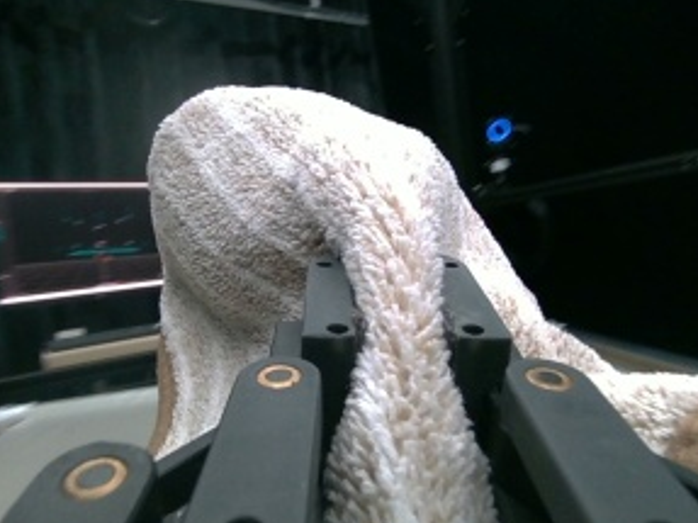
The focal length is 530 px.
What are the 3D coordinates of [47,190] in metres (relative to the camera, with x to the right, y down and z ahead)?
(-0.871, -0.203, 1.491)

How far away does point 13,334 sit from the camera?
138.0 cm

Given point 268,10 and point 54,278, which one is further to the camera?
point 268,10

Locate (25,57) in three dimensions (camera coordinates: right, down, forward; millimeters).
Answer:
(-1144, -722, 1822)

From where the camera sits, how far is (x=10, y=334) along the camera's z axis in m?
1.374

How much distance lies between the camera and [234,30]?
2217mm

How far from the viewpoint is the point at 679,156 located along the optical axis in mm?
1125

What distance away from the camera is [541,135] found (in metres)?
1.466

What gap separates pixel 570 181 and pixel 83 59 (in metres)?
1.727

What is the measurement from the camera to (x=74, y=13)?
75.06 inches

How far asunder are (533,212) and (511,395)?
5.203ft

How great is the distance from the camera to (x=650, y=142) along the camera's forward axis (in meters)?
1.196

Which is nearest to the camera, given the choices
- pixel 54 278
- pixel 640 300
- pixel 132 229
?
pixel 640 300

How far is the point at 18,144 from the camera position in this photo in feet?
5.891

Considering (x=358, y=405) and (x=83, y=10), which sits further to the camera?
(x=83, y=10)

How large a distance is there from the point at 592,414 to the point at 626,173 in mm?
1323

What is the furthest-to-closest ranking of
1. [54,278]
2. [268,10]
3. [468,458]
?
[268,10]
[54,278]
[468,458]

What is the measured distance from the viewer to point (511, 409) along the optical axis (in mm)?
71

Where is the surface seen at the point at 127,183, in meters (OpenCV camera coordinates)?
(-0.702, -0.246, 1.650)

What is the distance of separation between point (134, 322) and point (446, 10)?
1422 millimetres

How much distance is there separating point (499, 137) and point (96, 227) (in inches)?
48.83

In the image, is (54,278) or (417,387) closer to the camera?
(417,387)

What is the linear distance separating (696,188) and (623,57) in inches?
13.74
